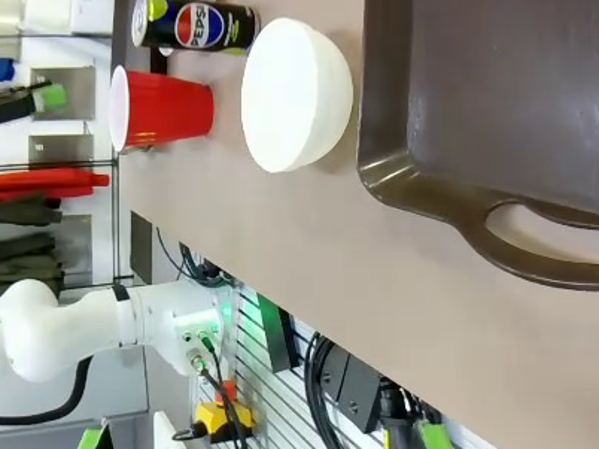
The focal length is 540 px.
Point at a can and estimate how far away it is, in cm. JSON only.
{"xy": [175, 23], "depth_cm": 44.9}
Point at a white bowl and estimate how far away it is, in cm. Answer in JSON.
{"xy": [297, 79], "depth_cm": 34.8}
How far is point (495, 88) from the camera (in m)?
0.257
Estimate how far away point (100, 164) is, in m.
3.925
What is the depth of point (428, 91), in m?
0.302
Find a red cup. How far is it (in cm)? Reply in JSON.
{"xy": [157, 109], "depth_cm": 56.5}
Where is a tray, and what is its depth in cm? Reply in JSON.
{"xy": [549, 67], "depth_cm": 22.4}
